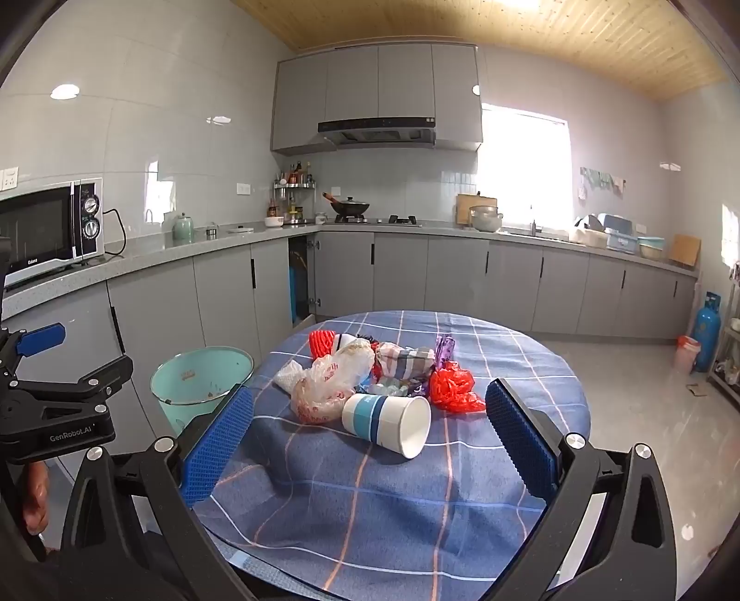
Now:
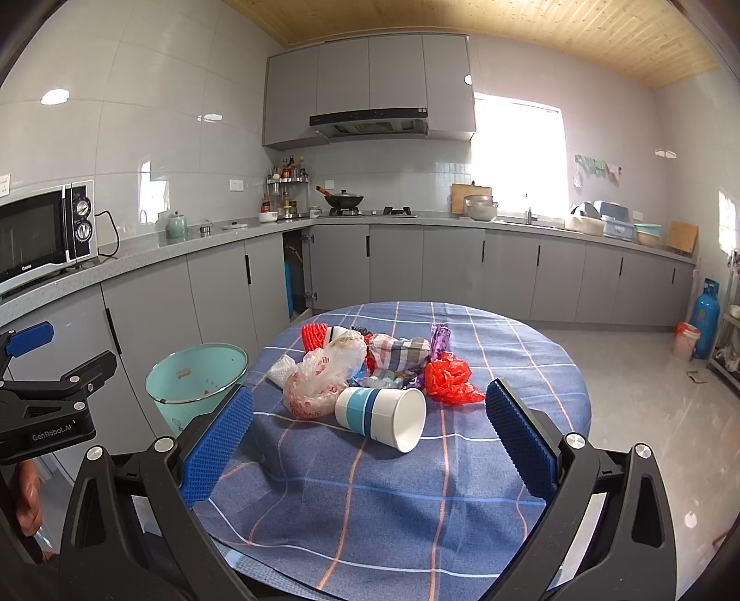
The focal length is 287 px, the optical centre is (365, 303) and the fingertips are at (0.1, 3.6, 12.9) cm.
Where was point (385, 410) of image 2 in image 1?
[392, 417]
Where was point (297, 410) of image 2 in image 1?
[305, 415]
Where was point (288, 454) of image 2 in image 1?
[295, 458]
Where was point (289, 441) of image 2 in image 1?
[296, 446]
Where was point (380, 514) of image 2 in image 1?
[384, 518]
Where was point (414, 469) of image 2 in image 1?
[418, 475]
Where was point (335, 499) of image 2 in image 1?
[340, 503]
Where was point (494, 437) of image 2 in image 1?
[496, 444]
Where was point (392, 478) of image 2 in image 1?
[397, 483]
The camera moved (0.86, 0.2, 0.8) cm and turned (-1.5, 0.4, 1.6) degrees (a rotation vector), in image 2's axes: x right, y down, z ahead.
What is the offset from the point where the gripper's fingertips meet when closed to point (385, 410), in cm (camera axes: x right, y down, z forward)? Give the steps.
Same point in image 1: (392, 417)
Lens distortion: small
Without the rotation = (392, 417) rotated by (1.5, -0.4, -1.6) degrees = (393, 408)
Shift in x = 393 - 385 = 8 px, too small to triangulate
Depth by eye ~ 27.0 cm
Right of the camera ~ 1.9 cm
Down from the camera ~ 10.6 cm
From the fingertips = (right, down, depth) - fingertips = (1.9, 10.6, 27.0) - (0.1, 3.6, 12.9) = (1.8, 7.0, 14.1) cm
Would closing now pinch that exact spot? no
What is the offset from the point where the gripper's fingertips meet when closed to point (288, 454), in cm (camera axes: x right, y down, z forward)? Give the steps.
Same point in image 1: (295, 458)
Lens distortion: too large to triangulate
Depth by eye ~ 27.0 cm
Right of the camera ~ -8.3 cm
Down from the camera ~ 16.3 cm
From the fingertips = (right, down, depth) - fingertips = (-8.3, 16.3, 27.0) - (0.1, 3.6, 12.9) = (-8.4, 12.7, 14.1) cm
Would closing now pinch that exact spot? no
